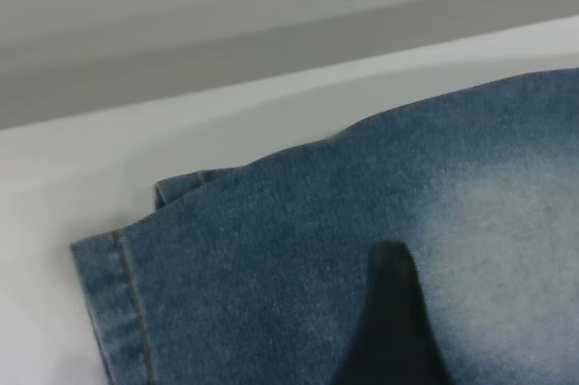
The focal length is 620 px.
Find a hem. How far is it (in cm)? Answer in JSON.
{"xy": [118, 304], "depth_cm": 24.9}
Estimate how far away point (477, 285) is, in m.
0.26
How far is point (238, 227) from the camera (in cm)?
25.8
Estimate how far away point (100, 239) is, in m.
0.26
